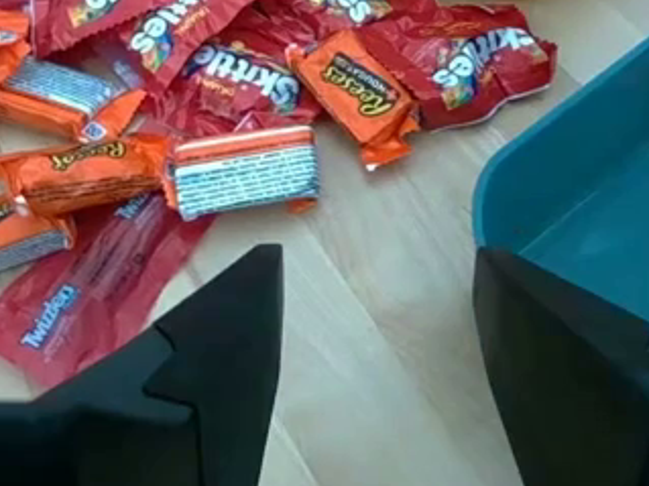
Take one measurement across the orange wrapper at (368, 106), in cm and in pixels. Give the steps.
Actual span ~ 5.9 cm
Edges: (322, 44), (405, 154)
Span in pixels = sqrt((405 - 322)**2 + (154 - 44)**2) = 138 px
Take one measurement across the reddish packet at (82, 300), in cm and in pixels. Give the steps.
Actual span ~ 7.7 cm
Edges: (17, 367), (170, 210)
Span in pixels = sqrt((170 - 17)**2 + (367 - 210)**2) = 219 px
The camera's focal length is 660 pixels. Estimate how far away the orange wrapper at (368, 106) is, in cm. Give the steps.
Distance = focal length * actual span / span in pixels = 660 * 5.9 / 138 = 28.2 cm
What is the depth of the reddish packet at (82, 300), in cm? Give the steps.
Distance = focal length * actual span / span in pixels = 660 * 7.7 / 219 = 23.2 cm
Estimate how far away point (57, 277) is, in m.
0.25
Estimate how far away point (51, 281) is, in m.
0.25
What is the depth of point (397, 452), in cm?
22.3
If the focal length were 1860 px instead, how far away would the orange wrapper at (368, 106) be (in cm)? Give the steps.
Distance = focal length * actual span / span in pixels = 1860 * 5.9 / 138 = 79.5 cm
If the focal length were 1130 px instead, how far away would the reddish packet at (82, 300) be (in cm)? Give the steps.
Distance = focal length * actual span / span in pixels = 1130 * 7.7 / 219 = 39.7 cm
